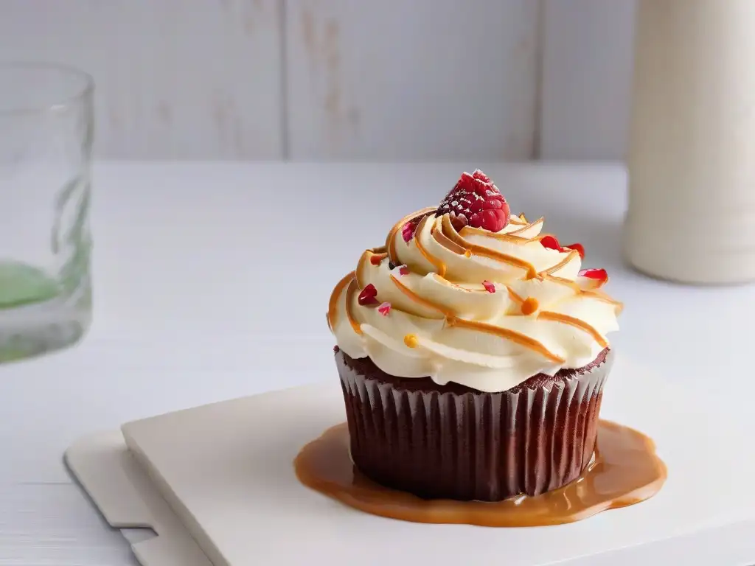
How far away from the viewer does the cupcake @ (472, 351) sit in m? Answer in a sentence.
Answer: It's roughly 0.469m from the lens.
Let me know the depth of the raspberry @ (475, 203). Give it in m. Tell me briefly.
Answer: Somewhere near 0.493m.
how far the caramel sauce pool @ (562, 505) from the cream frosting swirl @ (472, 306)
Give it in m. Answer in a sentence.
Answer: It comes to 0.054m.
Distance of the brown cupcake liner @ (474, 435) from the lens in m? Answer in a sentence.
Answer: I'd estimate 0.480m.
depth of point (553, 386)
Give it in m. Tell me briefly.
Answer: Roughly 0.476m.
